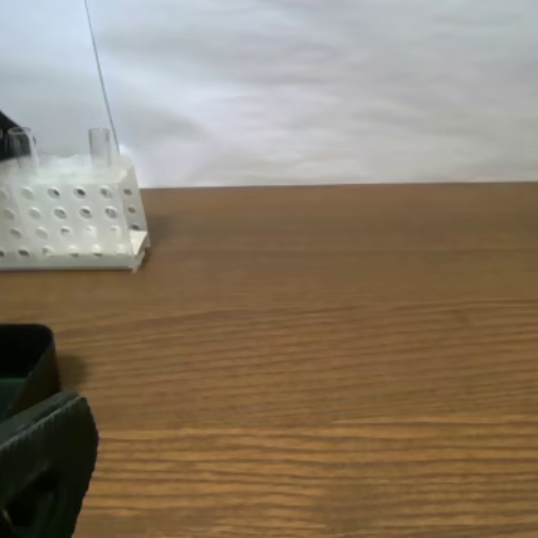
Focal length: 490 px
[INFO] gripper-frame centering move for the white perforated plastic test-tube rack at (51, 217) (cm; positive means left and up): [+25.4, -8.7]
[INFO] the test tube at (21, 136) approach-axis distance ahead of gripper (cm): 33.8
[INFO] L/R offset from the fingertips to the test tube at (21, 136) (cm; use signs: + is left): +26.7
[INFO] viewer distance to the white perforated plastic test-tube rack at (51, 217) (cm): 43.3
